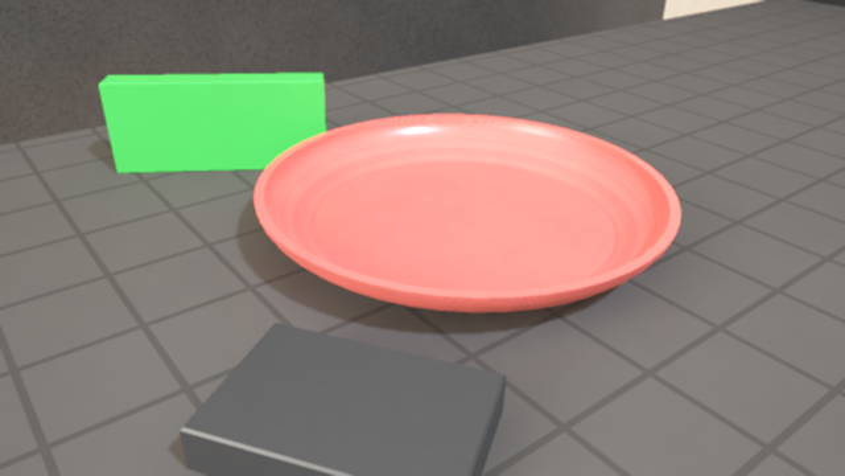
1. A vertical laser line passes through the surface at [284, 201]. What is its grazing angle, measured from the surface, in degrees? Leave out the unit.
50
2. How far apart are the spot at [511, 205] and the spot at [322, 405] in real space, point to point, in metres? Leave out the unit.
0.170
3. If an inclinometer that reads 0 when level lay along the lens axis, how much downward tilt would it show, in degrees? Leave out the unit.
29
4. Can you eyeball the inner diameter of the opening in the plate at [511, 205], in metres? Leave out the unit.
0.181
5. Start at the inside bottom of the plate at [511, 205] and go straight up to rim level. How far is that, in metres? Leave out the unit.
0.019
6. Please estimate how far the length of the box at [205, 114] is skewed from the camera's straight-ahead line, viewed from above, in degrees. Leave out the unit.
84
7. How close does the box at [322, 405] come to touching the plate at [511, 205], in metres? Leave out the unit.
0.021
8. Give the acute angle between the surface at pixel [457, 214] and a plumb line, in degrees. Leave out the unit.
90
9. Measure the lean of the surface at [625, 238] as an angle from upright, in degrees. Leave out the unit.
62
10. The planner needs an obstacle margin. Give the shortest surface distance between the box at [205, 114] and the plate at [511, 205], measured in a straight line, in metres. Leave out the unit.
0.008
